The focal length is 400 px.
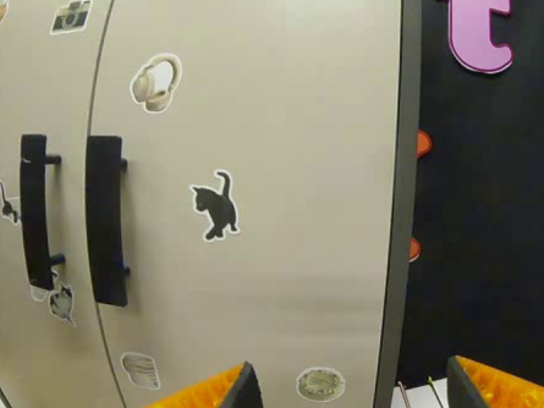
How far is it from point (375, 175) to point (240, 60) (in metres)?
0.180

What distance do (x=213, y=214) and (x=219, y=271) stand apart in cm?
6.3

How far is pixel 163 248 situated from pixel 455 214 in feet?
2.366

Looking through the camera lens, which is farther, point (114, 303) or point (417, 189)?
point (417, 189)

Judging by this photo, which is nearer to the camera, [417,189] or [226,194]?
[226,194]

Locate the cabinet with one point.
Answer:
[247, 161]

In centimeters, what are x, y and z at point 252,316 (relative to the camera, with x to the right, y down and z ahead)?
(-2.3, 12.8, 37.8)

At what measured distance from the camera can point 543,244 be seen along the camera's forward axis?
813mm

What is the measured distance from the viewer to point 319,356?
0.378 meters

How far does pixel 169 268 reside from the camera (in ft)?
1.237

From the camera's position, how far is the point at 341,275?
36.7 cm

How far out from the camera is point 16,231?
15.48 inches

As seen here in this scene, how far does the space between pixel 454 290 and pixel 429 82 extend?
586mm

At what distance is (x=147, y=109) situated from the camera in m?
0.360

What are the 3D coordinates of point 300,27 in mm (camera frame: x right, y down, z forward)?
(21, -193, 343)

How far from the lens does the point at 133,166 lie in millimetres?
367

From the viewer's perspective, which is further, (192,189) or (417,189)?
(417,189)

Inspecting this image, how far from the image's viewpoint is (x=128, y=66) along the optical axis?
14.09 inches
